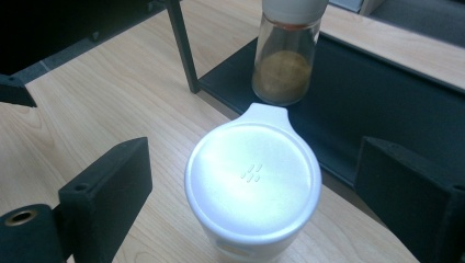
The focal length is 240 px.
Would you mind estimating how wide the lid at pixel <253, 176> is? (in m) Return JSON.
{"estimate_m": 0.075}
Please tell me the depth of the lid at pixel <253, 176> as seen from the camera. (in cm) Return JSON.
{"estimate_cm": 13.4}
